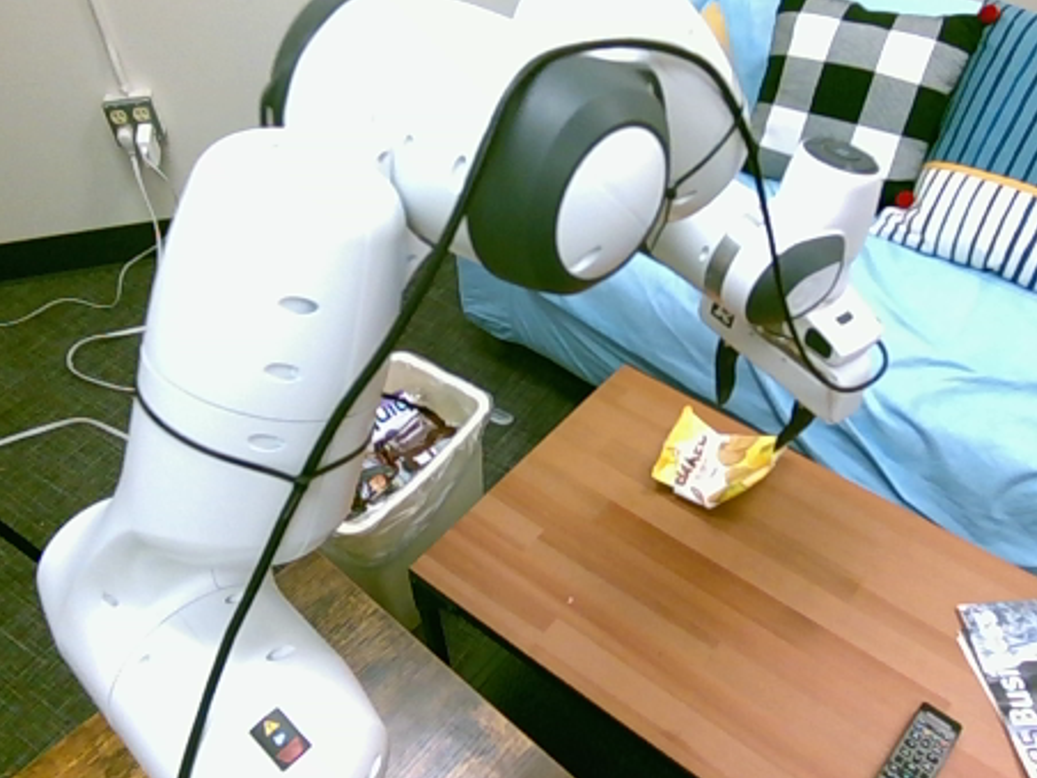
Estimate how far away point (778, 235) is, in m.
0.71
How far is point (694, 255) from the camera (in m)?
0.75
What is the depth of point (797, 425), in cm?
92.9
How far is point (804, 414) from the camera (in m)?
0.91
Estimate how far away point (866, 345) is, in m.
0.82
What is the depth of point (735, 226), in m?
0.73
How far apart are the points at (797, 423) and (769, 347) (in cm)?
8.8
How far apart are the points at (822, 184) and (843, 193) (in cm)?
1.9
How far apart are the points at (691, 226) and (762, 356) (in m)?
0.22
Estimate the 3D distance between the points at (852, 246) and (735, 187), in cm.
11.7
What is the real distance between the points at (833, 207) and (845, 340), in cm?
13.7
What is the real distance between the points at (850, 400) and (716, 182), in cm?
38.1
